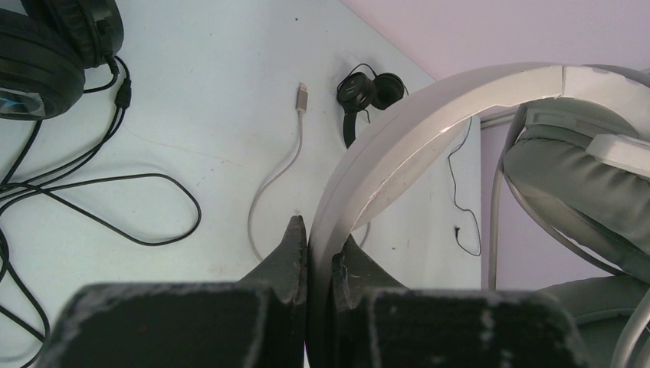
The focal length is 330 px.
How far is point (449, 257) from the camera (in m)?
0.776
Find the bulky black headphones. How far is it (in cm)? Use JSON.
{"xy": [60, 41], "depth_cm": 27.2}
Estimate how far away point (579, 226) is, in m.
0.141
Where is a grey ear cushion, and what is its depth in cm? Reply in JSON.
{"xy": [589, 198], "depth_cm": 12.3}
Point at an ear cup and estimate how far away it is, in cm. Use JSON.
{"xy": [41, 69], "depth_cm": 26.0}
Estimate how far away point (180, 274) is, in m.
0.392
